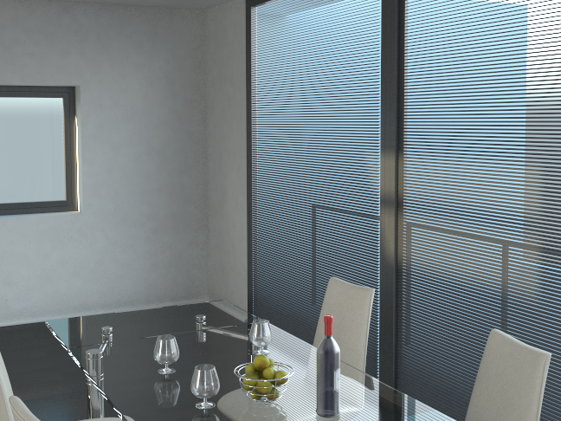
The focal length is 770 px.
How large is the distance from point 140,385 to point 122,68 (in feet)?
14.3

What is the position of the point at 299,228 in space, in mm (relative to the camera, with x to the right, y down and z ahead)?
(135, 128, 5595)

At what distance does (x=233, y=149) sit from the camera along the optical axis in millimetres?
6522

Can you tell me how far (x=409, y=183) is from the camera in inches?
173

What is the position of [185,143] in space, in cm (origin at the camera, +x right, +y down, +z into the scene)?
(-87, -61, 699)

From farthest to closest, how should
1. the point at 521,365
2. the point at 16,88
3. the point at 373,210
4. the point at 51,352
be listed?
the point at 16,88 → the point at 51,352 → the point at 373,210 → the point at 521,365

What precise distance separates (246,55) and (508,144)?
3008 millimetres

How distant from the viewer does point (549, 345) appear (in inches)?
139

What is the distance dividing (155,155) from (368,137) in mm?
2731

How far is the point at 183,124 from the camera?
6.96 metres

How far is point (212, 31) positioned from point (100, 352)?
13.8 feet

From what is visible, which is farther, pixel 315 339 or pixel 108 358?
pixel 315 339

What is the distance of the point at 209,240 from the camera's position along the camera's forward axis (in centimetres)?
711

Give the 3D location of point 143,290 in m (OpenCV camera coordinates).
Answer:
(-1.24, 0.72, 6.95)

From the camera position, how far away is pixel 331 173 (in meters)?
5.15

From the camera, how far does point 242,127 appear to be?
6326 millimetres

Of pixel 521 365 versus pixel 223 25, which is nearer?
pixel 521 365

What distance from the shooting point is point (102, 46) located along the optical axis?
6546 millimetres

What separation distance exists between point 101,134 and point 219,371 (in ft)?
13.4

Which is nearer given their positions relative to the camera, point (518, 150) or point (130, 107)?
point (518, 150)

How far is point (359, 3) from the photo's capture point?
186 inches

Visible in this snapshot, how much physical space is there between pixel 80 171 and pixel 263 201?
1.73 metres

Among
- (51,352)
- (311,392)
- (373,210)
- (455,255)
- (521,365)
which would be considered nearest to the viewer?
(521,365)
